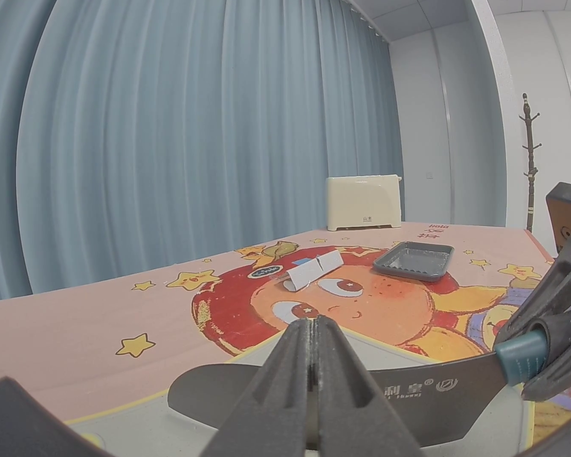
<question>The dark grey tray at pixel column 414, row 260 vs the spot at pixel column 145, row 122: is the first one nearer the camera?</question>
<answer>Yes.</answer>
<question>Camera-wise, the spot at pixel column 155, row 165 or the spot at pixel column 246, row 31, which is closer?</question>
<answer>spot at pixel column 155, row 165</answer>
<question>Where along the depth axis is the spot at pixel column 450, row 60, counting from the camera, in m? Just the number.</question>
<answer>1.774</answer>
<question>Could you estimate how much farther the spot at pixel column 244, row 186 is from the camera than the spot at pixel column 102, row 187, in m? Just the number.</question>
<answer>0.410</answer>
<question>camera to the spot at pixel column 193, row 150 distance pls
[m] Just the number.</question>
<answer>0.882</answer>
